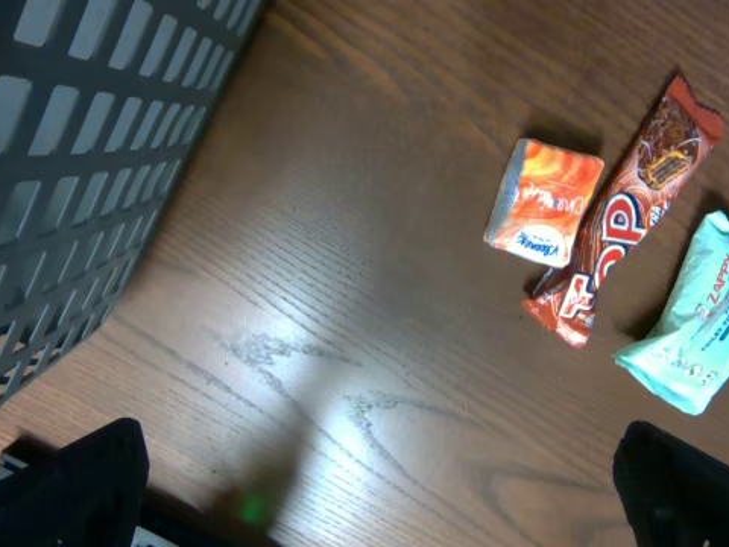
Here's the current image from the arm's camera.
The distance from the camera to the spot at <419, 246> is 0.36 m.
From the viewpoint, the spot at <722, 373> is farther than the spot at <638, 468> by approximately 0.24 m.
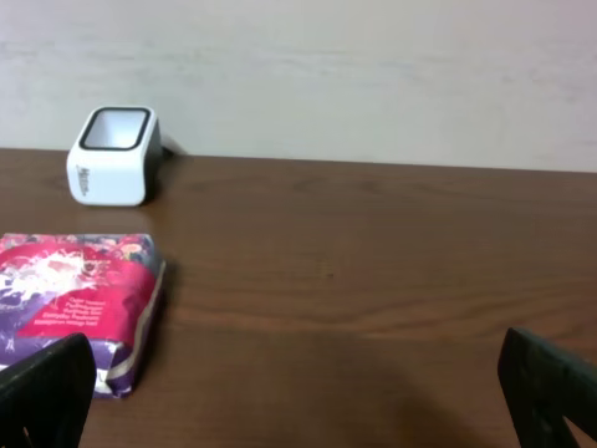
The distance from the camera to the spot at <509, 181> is 0.58 m.
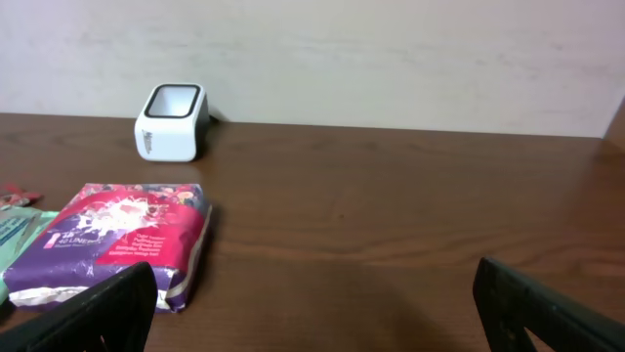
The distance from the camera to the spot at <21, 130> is 0.56 m.
